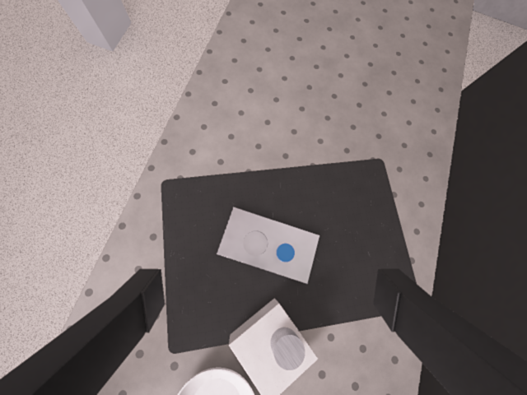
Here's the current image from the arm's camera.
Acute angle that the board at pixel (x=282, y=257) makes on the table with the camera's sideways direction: 18 degrees
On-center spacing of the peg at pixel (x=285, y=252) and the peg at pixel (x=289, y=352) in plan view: 118 mm
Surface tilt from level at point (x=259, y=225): 1 degree
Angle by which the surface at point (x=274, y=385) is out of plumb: 90 degrees
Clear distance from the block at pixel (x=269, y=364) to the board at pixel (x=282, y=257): 36 mm
